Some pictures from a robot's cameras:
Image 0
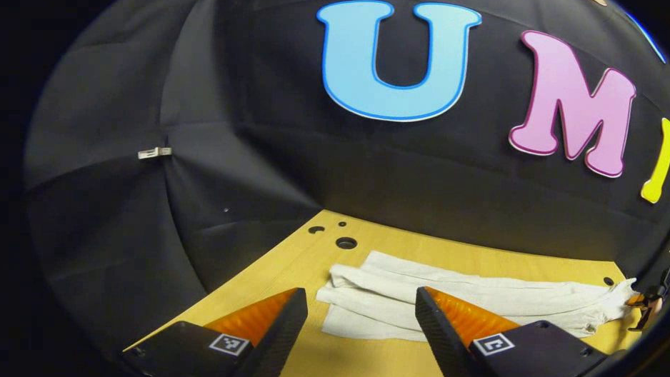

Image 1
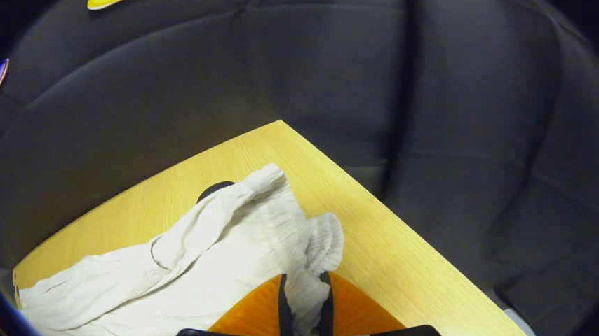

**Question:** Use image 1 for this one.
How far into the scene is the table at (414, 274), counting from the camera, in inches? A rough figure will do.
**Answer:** 5 inches.

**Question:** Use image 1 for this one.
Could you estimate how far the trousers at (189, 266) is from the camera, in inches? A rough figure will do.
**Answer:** 6 inches.

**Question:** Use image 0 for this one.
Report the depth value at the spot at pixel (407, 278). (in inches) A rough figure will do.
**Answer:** 17 inches.

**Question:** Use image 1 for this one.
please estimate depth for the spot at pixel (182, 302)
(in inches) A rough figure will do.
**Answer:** 5 inches.

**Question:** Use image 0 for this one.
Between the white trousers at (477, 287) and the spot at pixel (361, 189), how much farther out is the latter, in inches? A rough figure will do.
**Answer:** 8 inches.

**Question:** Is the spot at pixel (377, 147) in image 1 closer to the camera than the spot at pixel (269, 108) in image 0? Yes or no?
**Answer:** Yes.

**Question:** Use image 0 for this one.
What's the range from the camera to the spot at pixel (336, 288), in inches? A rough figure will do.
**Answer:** 16 inches.

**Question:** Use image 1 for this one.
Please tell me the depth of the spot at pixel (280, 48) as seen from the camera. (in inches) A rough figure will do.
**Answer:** 10 inches.

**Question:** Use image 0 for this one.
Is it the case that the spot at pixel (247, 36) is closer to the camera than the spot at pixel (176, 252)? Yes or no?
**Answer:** Yes.

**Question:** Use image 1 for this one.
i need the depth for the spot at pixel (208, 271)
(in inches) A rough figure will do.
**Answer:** 6 inches.

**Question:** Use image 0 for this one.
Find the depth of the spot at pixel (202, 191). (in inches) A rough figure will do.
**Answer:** 25 inches.

